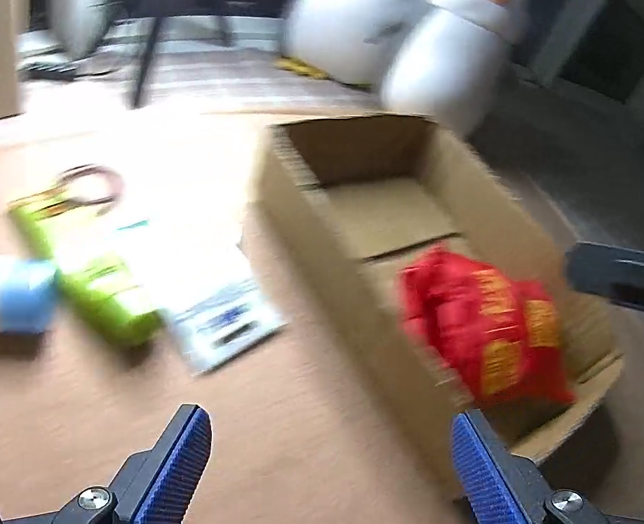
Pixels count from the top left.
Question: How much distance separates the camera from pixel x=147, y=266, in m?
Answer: 0.273 meters

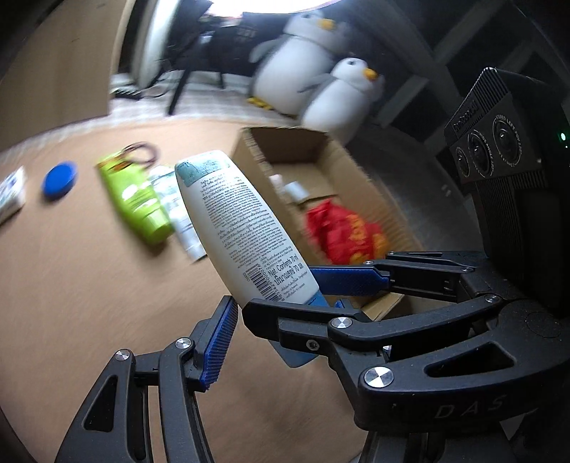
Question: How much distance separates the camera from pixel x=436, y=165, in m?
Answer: 1.194 meters

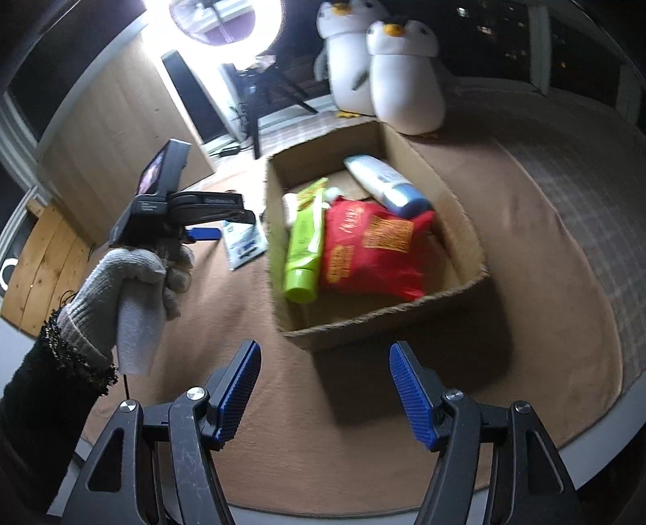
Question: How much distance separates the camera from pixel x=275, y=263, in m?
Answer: 0.220 meters

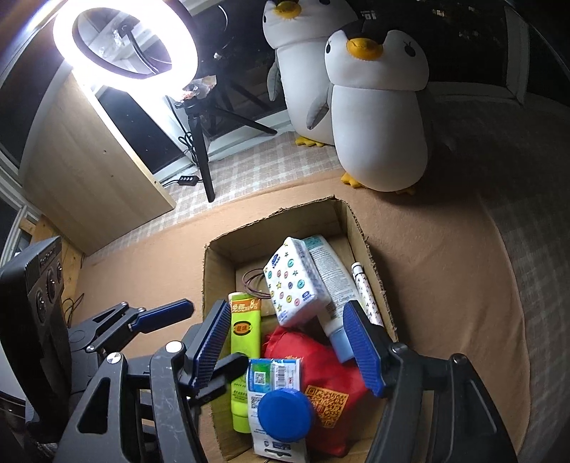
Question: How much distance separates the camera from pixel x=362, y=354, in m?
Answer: 0.082 meters

